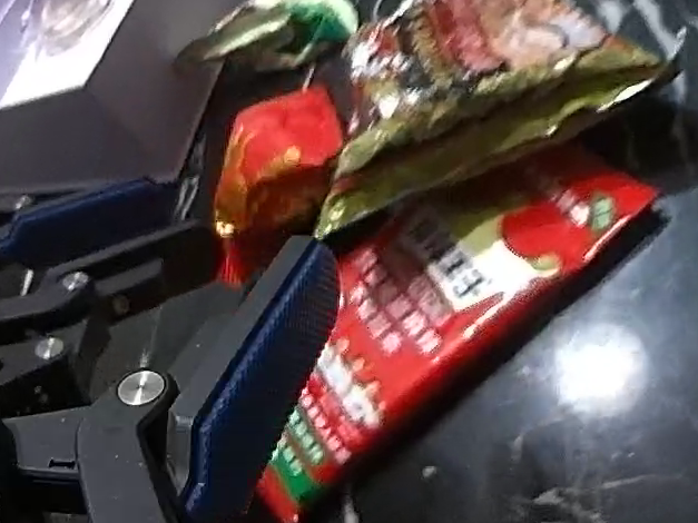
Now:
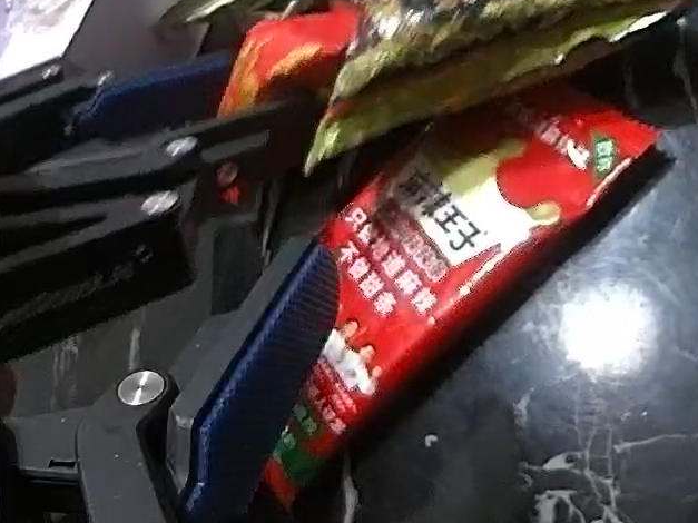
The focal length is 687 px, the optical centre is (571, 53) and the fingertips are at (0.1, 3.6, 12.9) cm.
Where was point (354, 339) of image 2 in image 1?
[361, 374]
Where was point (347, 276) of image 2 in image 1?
[356, 315]
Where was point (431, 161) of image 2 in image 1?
[438, 212]
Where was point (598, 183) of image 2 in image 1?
[596, 238]
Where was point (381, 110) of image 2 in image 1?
[383, 185]
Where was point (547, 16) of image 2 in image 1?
[538, 89]
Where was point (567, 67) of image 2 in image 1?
[560, 137]
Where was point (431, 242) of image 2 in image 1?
[436, 287]
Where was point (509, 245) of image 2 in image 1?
[510, 293]
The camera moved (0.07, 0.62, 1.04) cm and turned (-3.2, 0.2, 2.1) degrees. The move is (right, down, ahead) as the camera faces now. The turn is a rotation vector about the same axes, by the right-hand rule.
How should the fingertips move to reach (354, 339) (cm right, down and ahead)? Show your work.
In image 1: (361, 374)
Lens distortion: too large to triangulate
Estimated depth ~ 14.8 cm
Right of the camera ~ -5.2 cm
Down from the camera ~ 6.8 cm
Offset = (right, down, depth) - fingertips = (-5.2, 6.8, 14.8) - (0.1, 3.6, 12.9) = (-5.3, 3.2, 1.9) cm
Between the fingers? no
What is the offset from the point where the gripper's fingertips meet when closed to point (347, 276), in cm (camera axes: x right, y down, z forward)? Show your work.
In image 1: (356, 315)
Lens distortion: too large to triangulate
Estimated depth ~ 16.0 cm
Right of the camera ~ -5.6 cm
Down from the camera ~ 5.6 cm
Offset = (right, down, depth) - fingertips = (-5.6, 5.6, 16.0) - (0.1, 3.6, 12.9) = (-5.7, 2.0, 3.1) cm
Between the fingers? no
